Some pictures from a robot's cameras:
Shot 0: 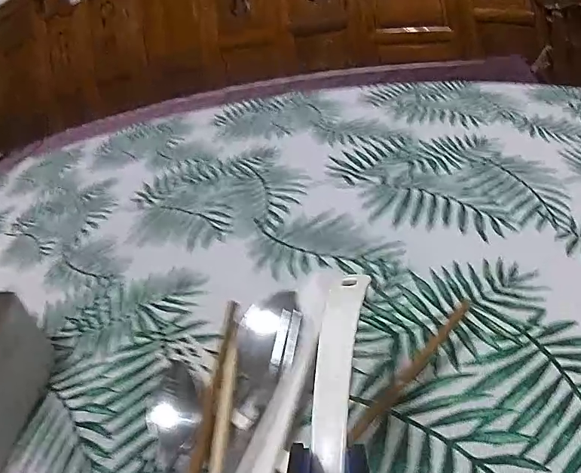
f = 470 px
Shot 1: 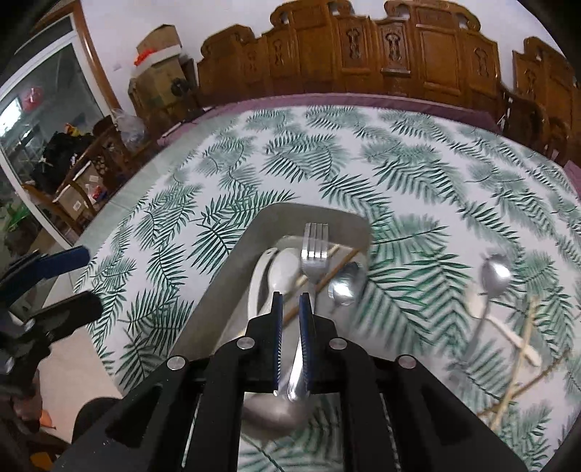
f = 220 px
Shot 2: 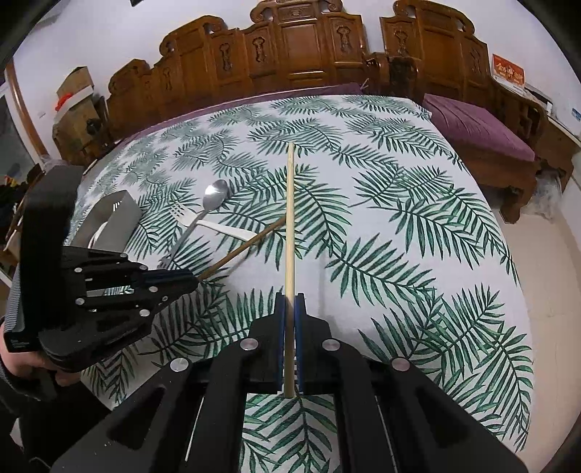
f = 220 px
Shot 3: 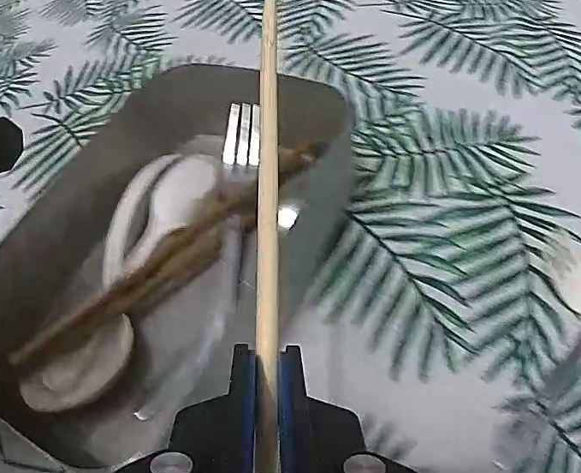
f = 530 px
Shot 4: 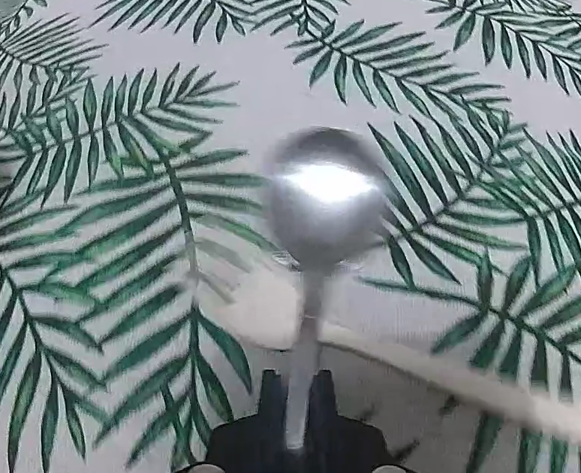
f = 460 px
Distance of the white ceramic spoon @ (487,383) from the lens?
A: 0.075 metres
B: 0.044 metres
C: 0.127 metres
C
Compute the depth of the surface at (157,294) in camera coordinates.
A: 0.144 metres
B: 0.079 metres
A
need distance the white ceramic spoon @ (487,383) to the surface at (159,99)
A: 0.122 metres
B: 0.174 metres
B
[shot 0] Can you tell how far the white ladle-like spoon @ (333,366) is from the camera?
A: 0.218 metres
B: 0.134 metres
B
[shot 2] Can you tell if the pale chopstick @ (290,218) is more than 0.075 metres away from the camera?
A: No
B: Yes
B
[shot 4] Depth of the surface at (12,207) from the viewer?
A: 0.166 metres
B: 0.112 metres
A
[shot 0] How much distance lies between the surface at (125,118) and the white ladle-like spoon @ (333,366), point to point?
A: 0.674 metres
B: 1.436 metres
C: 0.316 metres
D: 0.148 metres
B
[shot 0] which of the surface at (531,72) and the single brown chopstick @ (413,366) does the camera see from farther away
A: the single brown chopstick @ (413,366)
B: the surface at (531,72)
B
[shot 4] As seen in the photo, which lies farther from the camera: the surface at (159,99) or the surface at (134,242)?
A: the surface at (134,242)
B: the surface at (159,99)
B
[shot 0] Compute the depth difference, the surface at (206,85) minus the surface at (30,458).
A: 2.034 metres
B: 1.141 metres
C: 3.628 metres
B
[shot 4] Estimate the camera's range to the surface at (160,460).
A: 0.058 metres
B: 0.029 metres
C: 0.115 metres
C
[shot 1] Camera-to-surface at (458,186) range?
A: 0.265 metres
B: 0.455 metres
A
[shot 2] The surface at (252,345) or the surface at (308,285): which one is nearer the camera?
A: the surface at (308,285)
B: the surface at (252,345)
B
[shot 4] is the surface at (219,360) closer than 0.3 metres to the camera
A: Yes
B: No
A
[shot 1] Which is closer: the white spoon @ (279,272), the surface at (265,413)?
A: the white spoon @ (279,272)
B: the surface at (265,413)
B
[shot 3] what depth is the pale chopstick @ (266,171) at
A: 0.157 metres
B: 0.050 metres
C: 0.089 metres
A
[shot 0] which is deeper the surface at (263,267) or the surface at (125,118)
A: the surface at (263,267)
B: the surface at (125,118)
B
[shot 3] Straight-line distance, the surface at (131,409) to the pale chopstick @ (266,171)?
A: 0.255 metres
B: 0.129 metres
B
